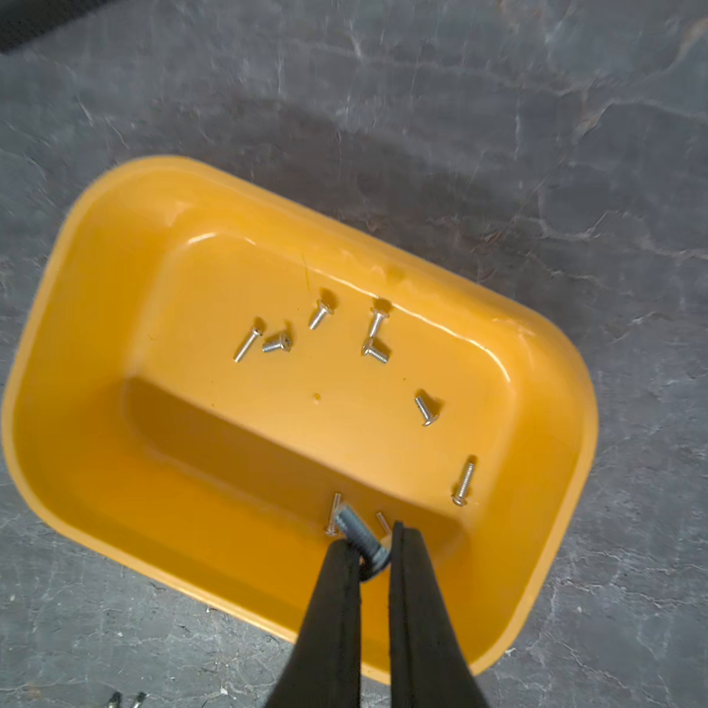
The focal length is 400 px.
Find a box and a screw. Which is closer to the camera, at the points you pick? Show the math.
Box: pixel (73, 398), depth ≈ 20.5 cm
Screw: pixel (359, 530), depth ≈ 8.9 cm
Comparison: 8.9 < 20.5
Answer: screw
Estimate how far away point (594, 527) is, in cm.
23.5
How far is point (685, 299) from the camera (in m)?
0.228
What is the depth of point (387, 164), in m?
0.230
